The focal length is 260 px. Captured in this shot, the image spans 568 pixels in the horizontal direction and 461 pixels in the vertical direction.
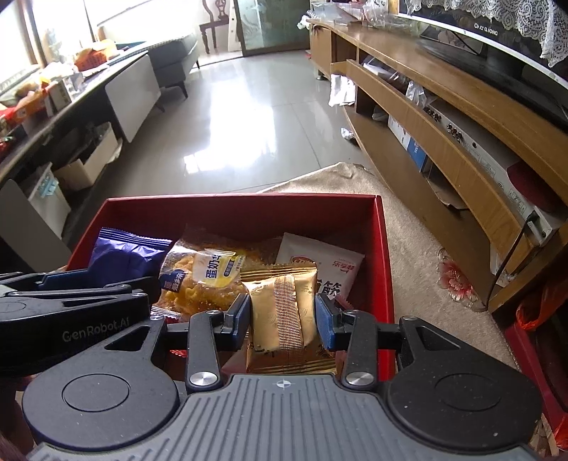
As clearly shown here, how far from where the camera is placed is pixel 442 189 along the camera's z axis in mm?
496

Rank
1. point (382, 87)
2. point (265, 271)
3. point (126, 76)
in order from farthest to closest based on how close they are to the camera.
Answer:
1. point (126, 76)
2. point (382, 87)
3. point (265, 271)

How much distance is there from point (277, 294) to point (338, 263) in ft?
0.30

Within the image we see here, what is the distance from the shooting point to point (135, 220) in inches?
9.92

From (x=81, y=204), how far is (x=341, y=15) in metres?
1.11

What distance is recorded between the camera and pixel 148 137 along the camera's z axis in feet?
3.51

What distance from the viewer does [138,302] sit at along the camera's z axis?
0.375 feet

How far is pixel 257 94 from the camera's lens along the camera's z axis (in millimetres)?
1244

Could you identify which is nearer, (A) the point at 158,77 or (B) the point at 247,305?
(B) the point at 247,305

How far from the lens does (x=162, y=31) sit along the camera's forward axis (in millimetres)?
2185

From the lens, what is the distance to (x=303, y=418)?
4.5cm

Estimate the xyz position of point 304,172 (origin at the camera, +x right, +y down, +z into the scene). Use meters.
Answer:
(0.062, -0.201, 0.767)

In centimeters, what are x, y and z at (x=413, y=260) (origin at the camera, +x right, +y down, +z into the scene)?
(12.5, 1.9, 23.3)

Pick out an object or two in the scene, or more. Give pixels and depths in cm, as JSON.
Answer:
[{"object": "gold packet", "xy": [280, 305], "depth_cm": 13.1}, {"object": "beige cloth", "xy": [419, 248], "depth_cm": 24.1}]

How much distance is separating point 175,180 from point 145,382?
2.849 ft

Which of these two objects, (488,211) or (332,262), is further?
(488,211)

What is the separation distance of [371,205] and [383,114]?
2.051ft

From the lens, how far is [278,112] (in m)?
1.06
